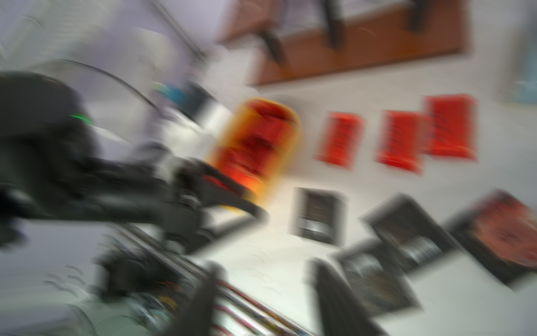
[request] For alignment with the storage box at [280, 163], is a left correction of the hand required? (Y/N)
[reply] N.
